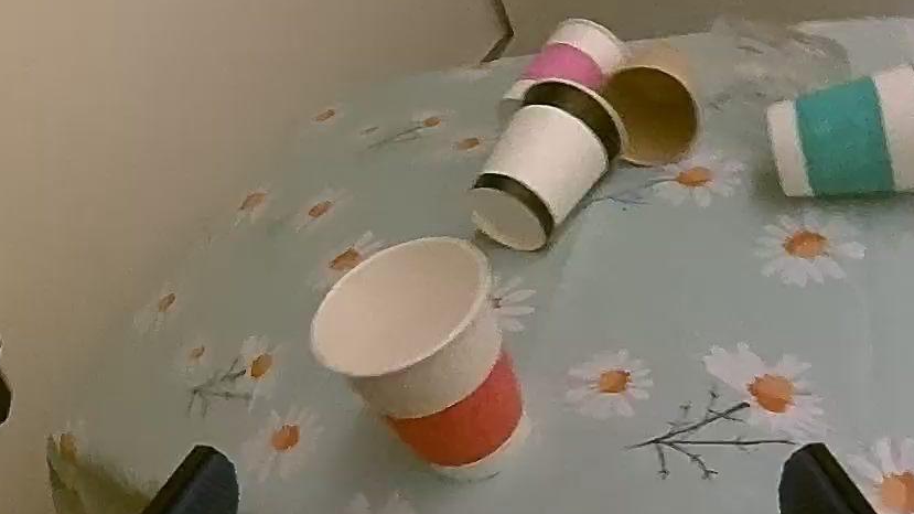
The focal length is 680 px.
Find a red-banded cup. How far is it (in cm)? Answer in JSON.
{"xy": [410, 329], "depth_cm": 25.3}
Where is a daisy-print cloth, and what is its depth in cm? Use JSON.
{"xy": [705, 324], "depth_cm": 31.7}
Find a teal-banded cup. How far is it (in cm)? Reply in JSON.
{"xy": [863, 135], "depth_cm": 30.5}
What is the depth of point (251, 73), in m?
1.02
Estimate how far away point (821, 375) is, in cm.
26.8
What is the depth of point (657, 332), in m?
0.32
